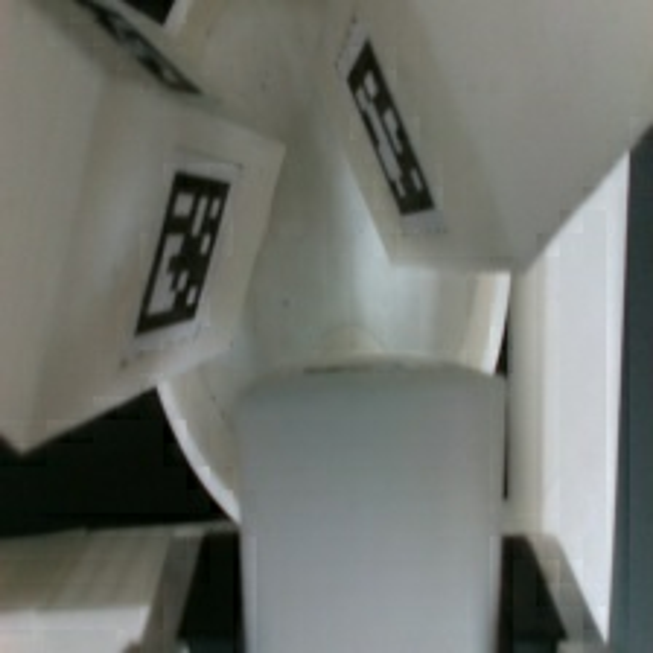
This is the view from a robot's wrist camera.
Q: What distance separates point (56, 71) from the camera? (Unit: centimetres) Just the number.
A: 6.1
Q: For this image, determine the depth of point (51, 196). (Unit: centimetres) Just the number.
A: 6.4
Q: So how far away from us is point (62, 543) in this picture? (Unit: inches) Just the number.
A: 6.4
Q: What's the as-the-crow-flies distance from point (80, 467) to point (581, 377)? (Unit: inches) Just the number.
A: 6.5
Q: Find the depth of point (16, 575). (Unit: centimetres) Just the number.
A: 15.3
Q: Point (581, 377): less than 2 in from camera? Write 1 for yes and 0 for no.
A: 0
